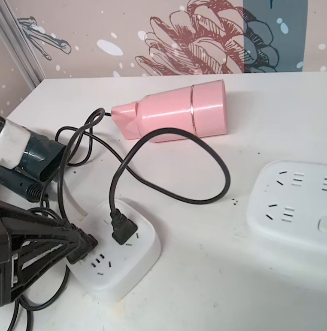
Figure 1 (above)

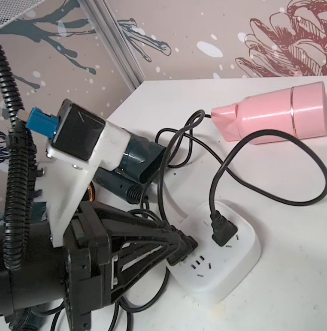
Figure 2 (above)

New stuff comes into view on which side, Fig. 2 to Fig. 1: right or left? Right
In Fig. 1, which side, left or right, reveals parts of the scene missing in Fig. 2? Right
